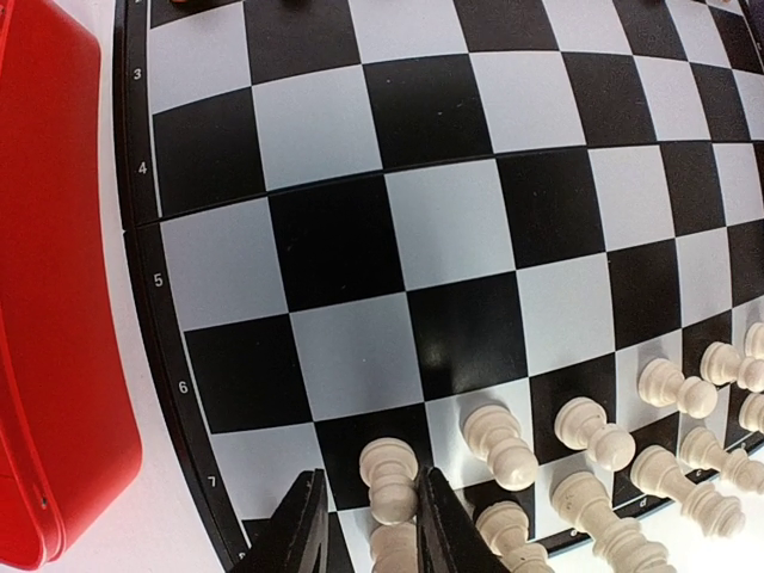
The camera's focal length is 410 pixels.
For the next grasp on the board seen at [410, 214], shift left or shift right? right
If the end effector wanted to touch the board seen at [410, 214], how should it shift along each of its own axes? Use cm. right: 1.1 cm / up: 5.8 cm / forward: 4.2 cm
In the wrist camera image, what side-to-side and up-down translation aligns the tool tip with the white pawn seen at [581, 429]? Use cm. right: 6.1 cm / up: 0.5 cm
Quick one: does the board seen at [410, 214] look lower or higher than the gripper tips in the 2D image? higher
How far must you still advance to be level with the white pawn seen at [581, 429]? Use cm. about 1.2 cm
